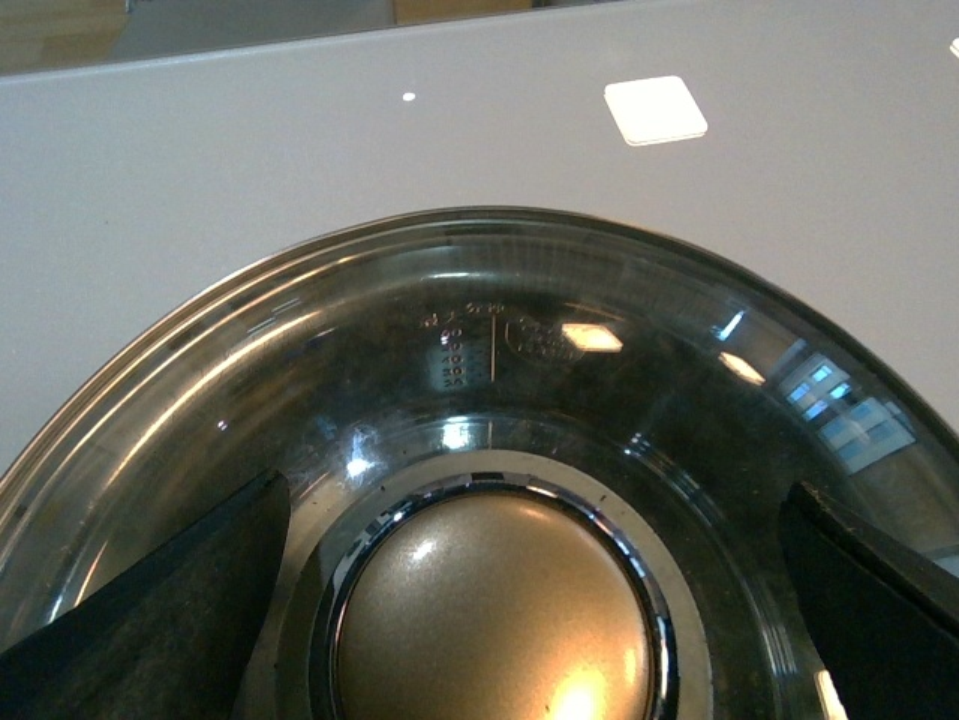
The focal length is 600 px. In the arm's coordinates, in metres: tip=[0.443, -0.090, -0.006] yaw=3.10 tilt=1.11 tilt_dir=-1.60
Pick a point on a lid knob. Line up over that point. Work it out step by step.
Lid knob: pixel (495, 615)
Where the gripper would land: (531, 495)
Gap right in the picture ~ -0.006 m
Gap up in the picture ~ -0.020 m
Picture right, in the arm's axes = (cos(yaw), sin(yaw)) = (cos(3.10), sin(3.10)) = (-0.999, 0.042)
Picture up, in the arm's axes = (-sin(yaw), cos(yaw)) = (-0.042, -0.999)
Move = gap right * picture right + gap up * picture up = -0.006 * (-0.999, 0.042) + (-0.020) * (-0.042, -0.999) = (0.007, 0.020) m
Goal = tip + move = (0.443, -0.090) + (0.007, 0.020) = (0.450, -0.070) m
Length of the move = sqrt(0.007**2 + 0.020**2) = 0.021 m
Lined up already (within 0.02 m)? 0.021 >= 0.02, so no
